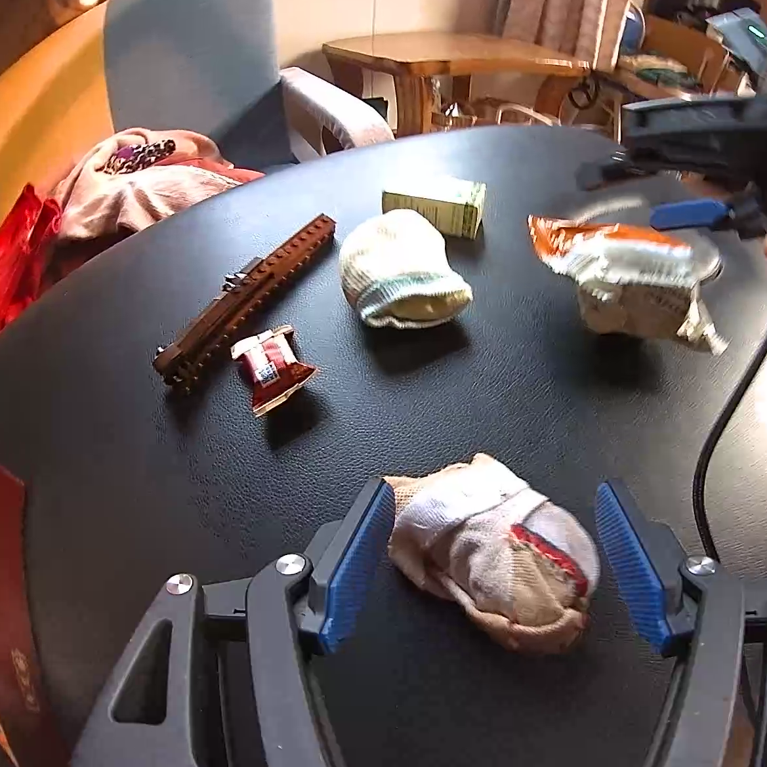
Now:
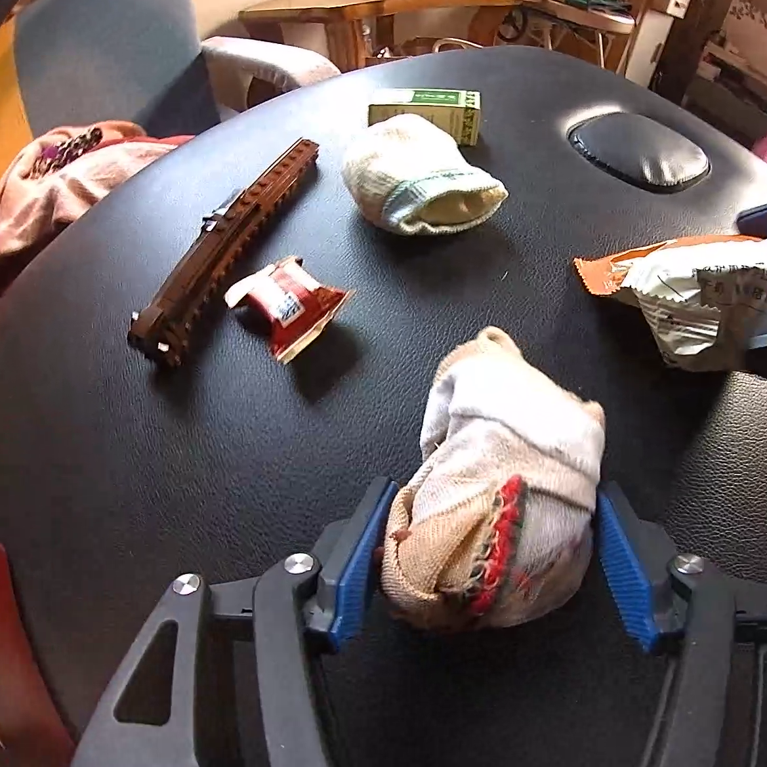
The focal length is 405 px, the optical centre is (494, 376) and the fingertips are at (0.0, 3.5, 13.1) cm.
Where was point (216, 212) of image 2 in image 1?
[237, 275]
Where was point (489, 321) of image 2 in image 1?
[425, 413]
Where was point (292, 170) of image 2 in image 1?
[308, 244]
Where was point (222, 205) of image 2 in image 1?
[243, 270]
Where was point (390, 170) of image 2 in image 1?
[370, 268]
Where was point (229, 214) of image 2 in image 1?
[246, 280]
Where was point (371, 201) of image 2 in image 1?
[350, 293]
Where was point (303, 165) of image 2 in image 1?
[319, 240]
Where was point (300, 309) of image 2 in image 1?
[276, 376]
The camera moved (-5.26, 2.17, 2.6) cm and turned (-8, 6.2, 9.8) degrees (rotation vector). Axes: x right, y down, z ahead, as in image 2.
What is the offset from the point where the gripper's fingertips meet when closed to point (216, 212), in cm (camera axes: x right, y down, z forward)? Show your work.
In image 1: (237, 275)
Lens distortion: significant, but it mostly cancels in the depth
Corrected for the turn = (237, 275) rotated by (8, -6.2, -9.8) degrees = (138, 257)
Shift in x = 138 - 216 = -78 px
Pixels from centre = 138 - 494 = -356 px
Depth = (focal length · move right - pixels from centre · move ahead) / shift = (405 · (-5.26) - (-356) · 2.6) / (-78) = (-2130.3 - (-925.6)) / (-78) = -1204.7 / (-78) = 15.4 cm
Right of the camera ≈ -13.8 cm
Down from the camera ≈ -8.1 cm
Offset = (right, down, depth) - fingertips = (-13.8, -8.1, 15.4) - (0.0, 3.5, 13.1) = (-13.8, -11.6, 2.3) cm
Would closing now pinch that exact spot? no
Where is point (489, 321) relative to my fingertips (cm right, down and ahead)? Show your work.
In image 1: (425, 413)
Lens distortion: small
Corrected for the turn = (425, 413) rotated by (8, -6.2, -9.8) degrees = (382, 372)
Shift in x = 382 - 489 = -107 px
Pixels from centre = 382 - 494 = -112 px
Depth = (focal length · move right - pixels from centre · move ahead) / shift = (405 · (-5.26) - (-112) · 2.6) / (-107) = (-2130.3 - (-291.2)) / (-107) = -1839.1 / (-107) = 17.2 cm
Right of the camera = (x - centre x) · depth / focal length = (489 - 494) · 17.2 / 405 = -0.2 cm
Down from the camera = (y - centre y) · depth / focal length = (321 - 376) · 17.2 / 405 = -2.3 cm
Offset = (right, down, depth) - fingertips = (-0.2, -2.3, 17.2) - (0.0, 3.5, 13.1) = (-0.2, -5.8, 4.1) cm
Would closing now pinch that exact spot? no
